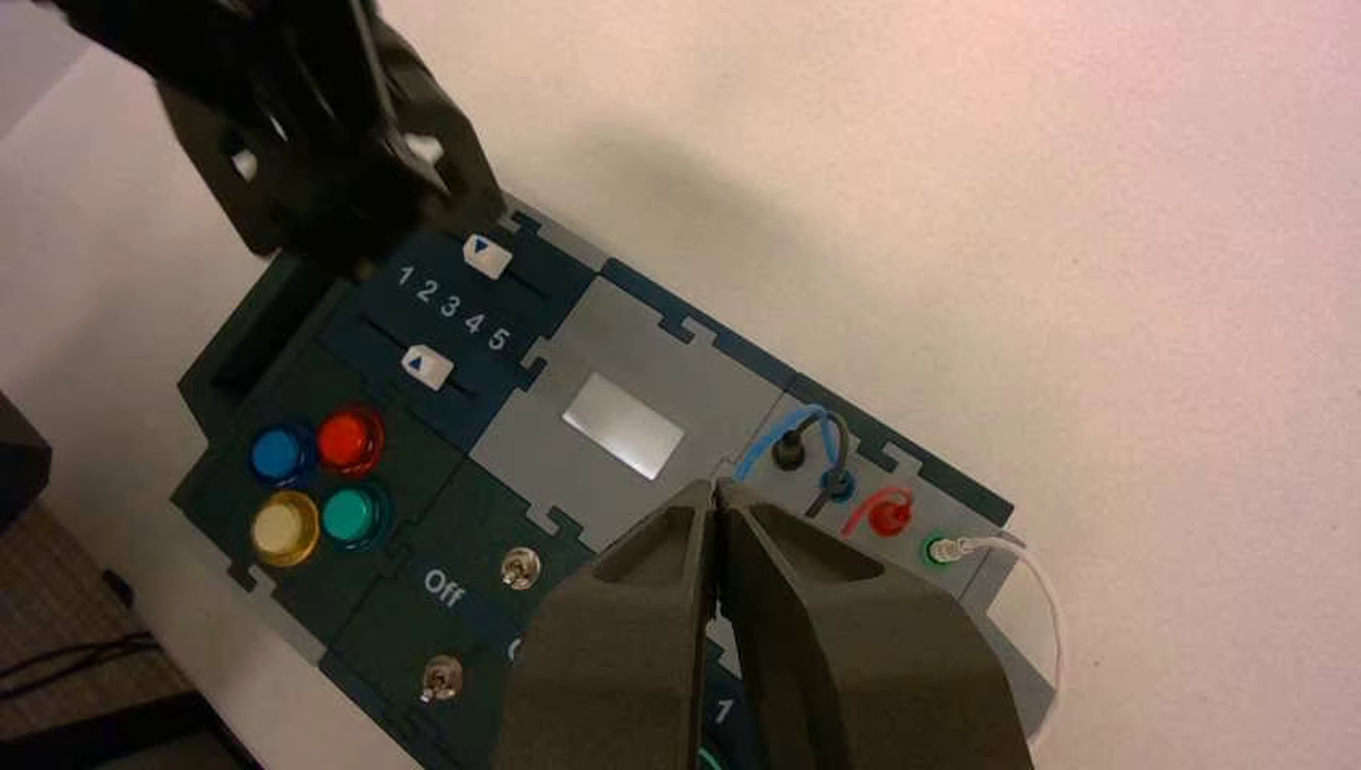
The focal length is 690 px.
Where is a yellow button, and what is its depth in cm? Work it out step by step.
Location: (286, 530)
Endpoints: (284, 491), (284, 565)
Apparent span = 565 - 491 = 74 px
True span ~ 3.2 cm
Distance = focal length * true span / apparent span = 690 * 3.2 / 74 = 29.8 cm
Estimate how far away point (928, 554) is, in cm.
25.9
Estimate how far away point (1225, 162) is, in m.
0.364
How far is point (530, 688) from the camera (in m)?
0.069
